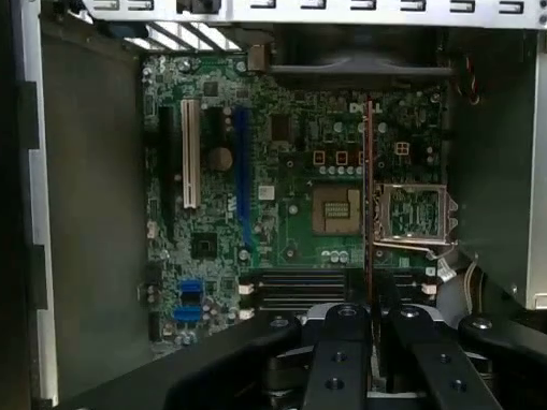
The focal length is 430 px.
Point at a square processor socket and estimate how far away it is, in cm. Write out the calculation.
Location: (335, 203)
Edges: (336, 185), (336, 234)
Apparent span = 234 - 185 = 49 px
True span ≈ 4.1 cm
Depth = focal length · true span / apparent span = 430 · 4.1 / 49 = 36.0 cm
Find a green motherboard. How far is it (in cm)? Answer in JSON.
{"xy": [278, 202], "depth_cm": 35.2}
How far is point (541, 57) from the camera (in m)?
0.204
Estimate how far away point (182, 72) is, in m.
0.339
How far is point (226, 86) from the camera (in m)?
0.342
